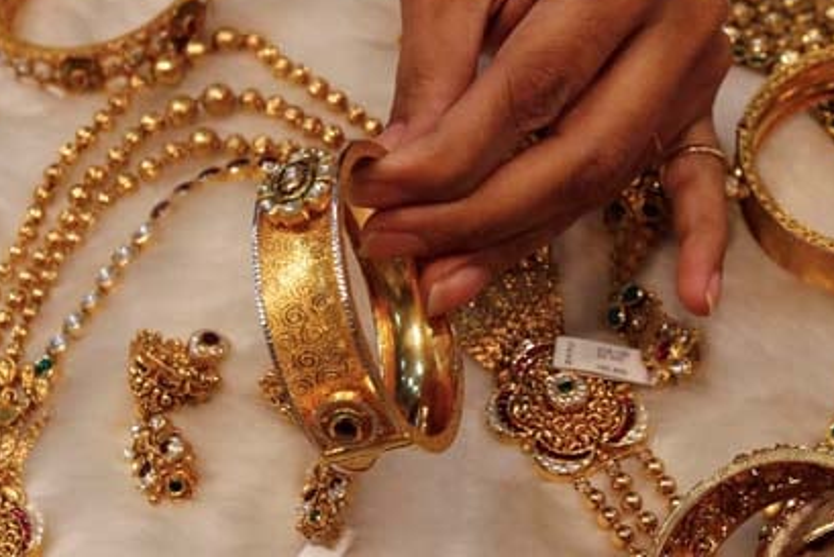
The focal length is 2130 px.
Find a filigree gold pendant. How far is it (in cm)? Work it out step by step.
Position in the image: (565, 415)
Edges: (496, 390), (643, 443)
Span in the image = sqrt((643 - 496)**2 + (443 - 390)**2) = 156 px
True span ~ 4.1 cm
Distance from the camera = focal length * true span / span in the image = 2130 * 4.1 / 156 = 56.0 cm
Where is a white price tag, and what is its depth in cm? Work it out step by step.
Position in the image: (602, 360)
Edges: (555, 347), (653, 380)
Span in the image = sqrt((653 - 555)**2 + (380 - 347)**2) = 103 px
True span ~ 2.7 cm
Distance from the camera = focal length * true span / span in the image = 2130 * 2.7 / 103 = 55.8 cm
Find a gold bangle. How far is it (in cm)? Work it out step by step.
Position in the image: (331, 325)
Edges: (286, 162), (396, 443)
Span in the image = sqrt((396 - 286)**2 + (443 - 162)**2) = 302 px
True span ~ 7.0 cm
Distance from the camera = focal length * true span / span in the image = 2130 * 7.0 / 302 = 49.4 cm
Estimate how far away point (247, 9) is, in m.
0.661
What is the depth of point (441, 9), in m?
0.554
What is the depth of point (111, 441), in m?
0.564
